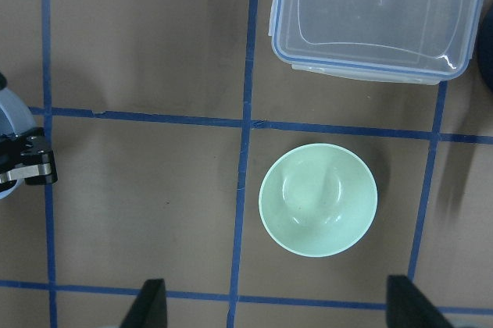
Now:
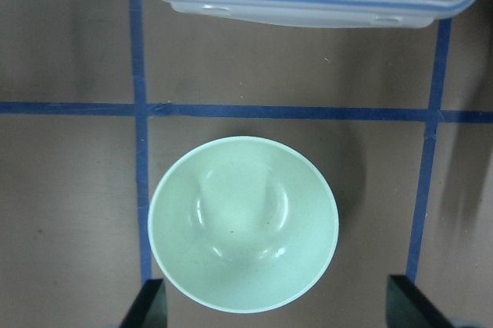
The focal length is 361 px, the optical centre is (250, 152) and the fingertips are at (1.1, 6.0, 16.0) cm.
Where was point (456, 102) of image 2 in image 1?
[449, 128]
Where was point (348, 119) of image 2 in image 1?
[380, 136]
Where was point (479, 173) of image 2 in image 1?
[463, 175]
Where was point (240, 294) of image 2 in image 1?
[309, 245]
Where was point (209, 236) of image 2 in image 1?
[287, 209]
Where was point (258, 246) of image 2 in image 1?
[317, 217]
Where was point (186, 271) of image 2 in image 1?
[276, 230]
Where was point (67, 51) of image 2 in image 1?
[202, 83]
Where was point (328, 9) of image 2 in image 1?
[381, 74]
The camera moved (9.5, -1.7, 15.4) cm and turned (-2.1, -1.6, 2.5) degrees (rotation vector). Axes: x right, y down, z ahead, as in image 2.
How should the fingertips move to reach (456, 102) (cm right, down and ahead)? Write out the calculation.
Same point in image 1: (449, 128)
Lens distortion: small
Without the rotation = (449, 128) rotated by (2.1, 1.6, -2.5) degrees = (462, 105)
Shift in x = 462 - 456 = 6 px, too small to triangulate
Depth ≈ 28.9 cm
Right of the camera = (x - centre x) · depth / focal length = (456 - 250) · 28.9 / 361 = 16.5 cm
Down from the camera = (y - centre y) · depth / focal length = (102 - 152) · 28.9 / 361 = -4.0 cm
Offset = (right, down, depth) - fingertips = (16.5, -4.0, 28.9) - (1.1, 6.0, 16.0) = (15.4, -10.0, 12.9) cm
Would the fingertips close on that exact spot? no
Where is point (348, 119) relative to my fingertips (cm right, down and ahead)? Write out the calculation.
Same point in image 1: (380, 136)
Lens distortion: small
Without the rotation = (380, 136) rotated by (2.1, 1.6, -2.5) degrees = (391, 117)
Shift in x = 391 - 348 = 43 px
Pixels from centre = 391 - 250 = 141 px
Depth = (focal length · move right - pixels from centre · move ahead) / shift = (361 · 9.5 - 141 · 15.4) / 43 = (3429.5 - 2171.4) / 43 = 1258.1 / 43 = 29.3 cm
Right of the camera = (x - centre x) · depth / focal length = (348 - 250) · 29.3 / 361 = 8.0 cm
Down from the camera = (y - centre y) · depth / focal length = (119 - 152) · 29.3 / 361 = -2.7 cm
Offset = (right, down, depth) - fingertips = (8.0, -2.7, 29.3) - (1.1, 6.0, 16.0) = (6.9, -8.7, 13.3) cm
Would the fingertips close on that exact spot? no
